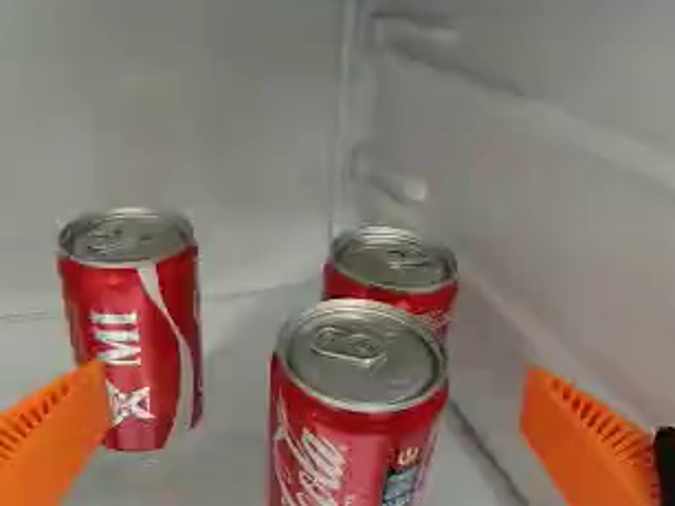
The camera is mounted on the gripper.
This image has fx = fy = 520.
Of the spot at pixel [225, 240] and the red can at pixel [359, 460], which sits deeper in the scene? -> The spot at pixel [225, 240]
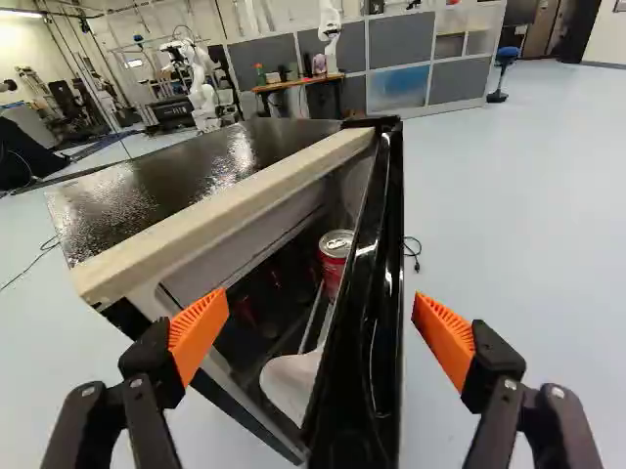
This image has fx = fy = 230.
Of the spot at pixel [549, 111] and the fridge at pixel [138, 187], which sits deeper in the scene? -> The spot at pixel [549, 111]
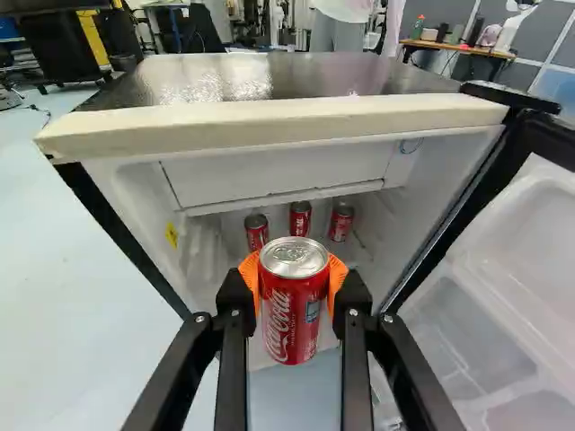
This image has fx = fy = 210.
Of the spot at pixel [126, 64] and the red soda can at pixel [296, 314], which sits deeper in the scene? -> The spot at pixel [126, 64]
